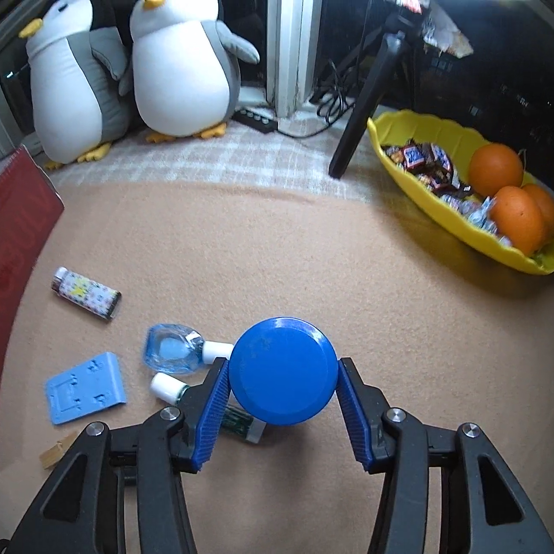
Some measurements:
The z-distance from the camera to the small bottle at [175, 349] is 14.8 centimetres.
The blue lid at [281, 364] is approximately 4.8 centimetres in width.
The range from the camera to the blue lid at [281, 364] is 11.1 centimetres.
